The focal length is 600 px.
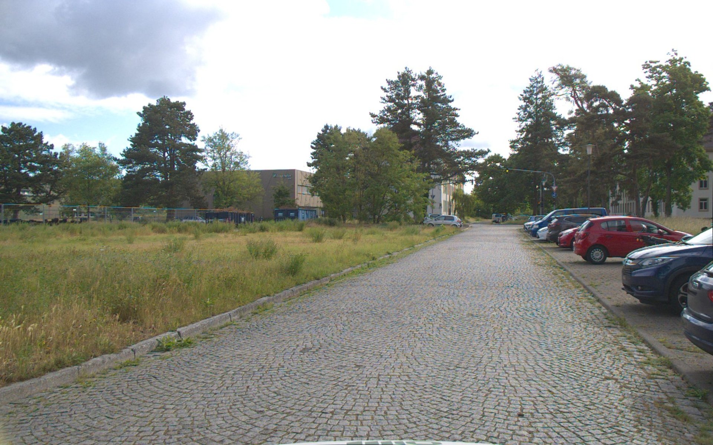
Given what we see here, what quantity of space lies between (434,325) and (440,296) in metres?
2.96

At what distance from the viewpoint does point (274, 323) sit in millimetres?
8888

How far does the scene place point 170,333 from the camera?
25.9 ft

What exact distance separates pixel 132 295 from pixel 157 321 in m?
0.61

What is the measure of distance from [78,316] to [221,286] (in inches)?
146

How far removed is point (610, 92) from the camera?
5963cm

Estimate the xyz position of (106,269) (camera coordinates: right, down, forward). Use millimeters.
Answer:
(-4797, 897, 11238)

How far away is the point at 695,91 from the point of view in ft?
220

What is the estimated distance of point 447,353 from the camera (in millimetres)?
6806

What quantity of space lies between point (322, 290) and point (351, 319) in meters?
4.10

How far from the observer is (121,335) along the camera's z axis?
7.41 meters

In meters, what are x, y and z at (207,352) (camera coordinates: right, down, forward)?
(-1.82, 1.50, 7.04)

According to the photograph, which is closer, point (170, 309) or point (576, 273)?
point (170, 309)

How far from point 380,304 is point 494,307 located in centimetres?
191

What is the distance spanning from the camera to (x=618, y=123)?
57.8 m

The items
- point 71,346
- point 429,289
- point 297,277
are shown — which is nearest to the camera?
point 71,346

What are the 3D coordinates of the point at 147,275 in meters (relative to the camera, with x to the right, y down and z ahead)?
(-4.03, 1.01, 11.23)

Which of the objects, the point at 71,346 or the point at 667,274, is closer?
the point at 71,346

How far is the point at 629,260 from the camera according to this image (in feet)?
33.7

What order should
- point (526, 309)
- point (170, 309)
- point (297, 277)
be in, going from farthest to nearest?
1. point (297, 277)
2. point (526, 309)
3. point (170, 309)

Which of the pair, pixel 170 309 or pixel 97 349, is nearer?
pixel 97 349

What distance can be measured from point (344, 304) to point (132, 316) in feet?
11.5

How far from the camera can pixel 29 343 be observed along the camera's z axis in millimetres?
6444
